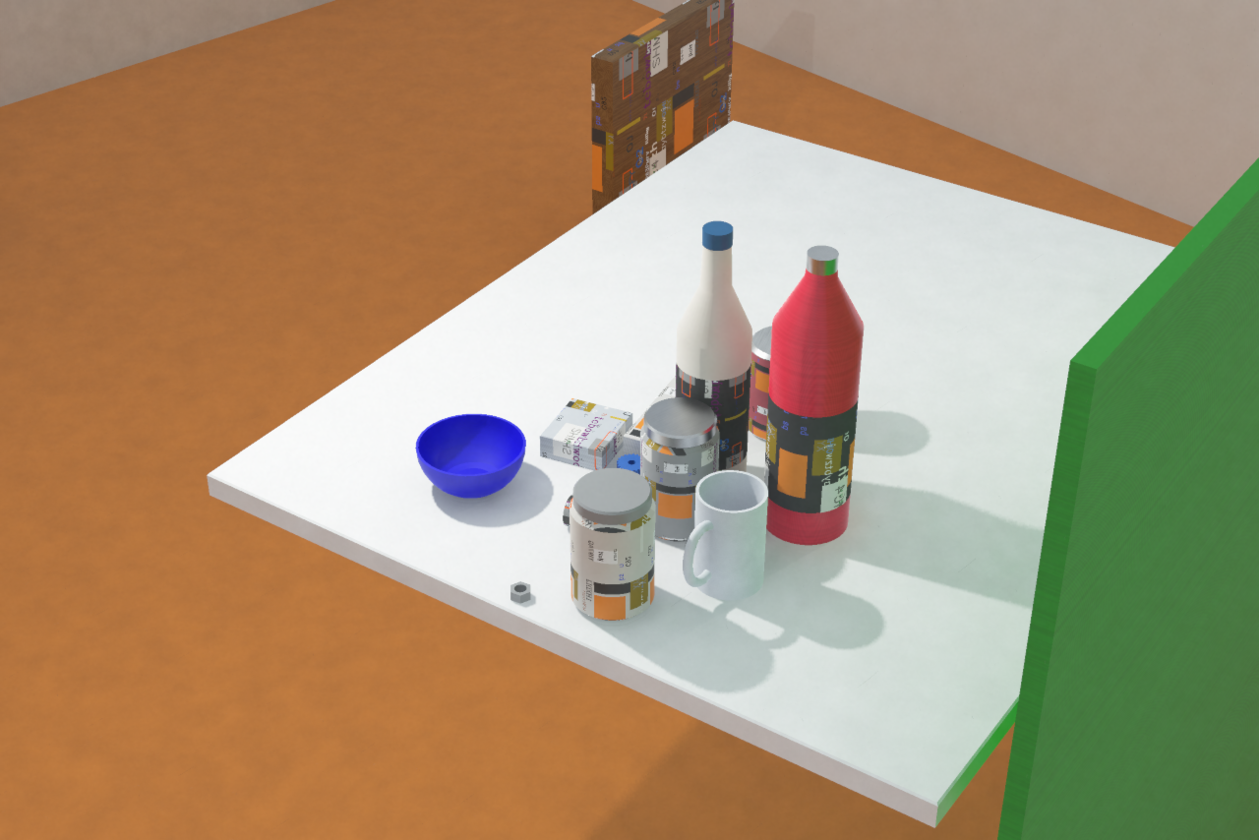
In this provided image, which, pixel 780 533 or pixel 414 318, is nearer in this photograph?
pixel 780 533

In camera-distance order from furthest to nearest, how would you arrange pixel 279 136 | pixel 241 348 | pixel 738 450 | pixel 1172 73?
pixel 279 136
pixel 1172 73
pixel 241 348
pixel 738 450

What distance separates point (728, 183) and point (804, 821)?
967mm

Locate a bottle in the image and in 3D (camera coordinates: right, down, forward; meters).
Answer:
[717, 347], at (0.087, -0.071, 1.926)

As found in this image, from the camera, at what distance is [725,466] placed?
79.06 inches

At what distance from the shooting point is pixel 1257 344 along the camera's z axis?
1772 millimetres

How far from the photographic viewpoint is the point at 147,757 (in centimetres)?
302.1

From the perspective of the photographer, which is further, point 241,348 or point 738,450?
point 241,348

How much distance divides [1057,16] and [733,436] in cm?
283.8

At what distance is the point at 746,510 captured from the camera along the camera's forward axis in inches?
72.44

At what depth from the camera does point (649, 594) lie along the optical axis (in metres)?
1.872

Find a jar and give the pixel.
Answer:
(678, 460)

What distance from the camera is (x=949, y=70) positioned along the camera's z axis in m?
4.818

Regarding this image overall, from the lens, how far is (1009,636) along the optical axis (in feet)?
6.079

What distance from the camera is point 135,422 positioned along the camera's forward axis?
12.430ft

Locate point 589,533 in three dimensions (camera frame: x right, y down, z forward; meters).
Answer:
(-0.037, 0.105, 1.812)

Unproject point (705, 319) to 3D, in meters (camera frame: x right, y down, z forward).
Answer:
(0.075, -0.099, 1.923)

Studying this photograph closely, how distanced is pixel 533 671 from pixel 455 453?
3.853 ft

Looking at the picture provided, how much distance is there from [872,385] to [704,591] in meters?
0.427
